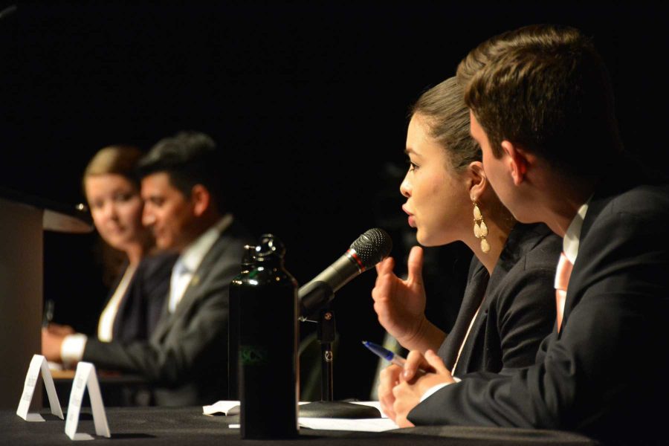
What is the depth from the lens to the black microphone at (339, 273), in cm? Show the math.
Edges: (298, 314), (389, 236)
True size across the line of sight ~ 18.5 cm
Size in the image = sqrt((389 - 298)**2 + (314 - 236)**2) = 120 px
Focal length ~ 4100 px
Distance = focal length * true size / size in the image = 4100 * 18.5 / 120 = 632.1 cm
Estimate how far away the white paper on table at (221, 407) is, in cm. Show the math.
Edges: (202, 408), (239, 408)
True size across the line of sight ~ 5.6 cm
Size in the image = 239 - 202 = 37 px
Distance = focal length * true size / size in the image = 4100 * 5.6 / 37 = 620.5 cm
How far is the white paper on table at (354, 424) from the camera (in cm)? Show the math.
Edges: (298, 424), (396, 425)
True size across the line of sight ~ 14.3 cm
Size in the image = sqrt((396 - 298)**2 + (425 - 424)**2) = 98 px
Distance = focal length * true size / size in the image = 4100 * 14.3 / 98 = 598.3 cm
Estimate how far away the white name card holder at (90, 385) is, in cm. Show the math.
Edges: (80, 361), (97, 436)
True size across the line of sight ~ 10.7 cm
Size in the image = sqrt((97 - 80)**2 + (436 - 361)**2) = 77 px
Distance = focal length * true size / size in the image = 4100 * 10.7 / 77 = 569.7 cm
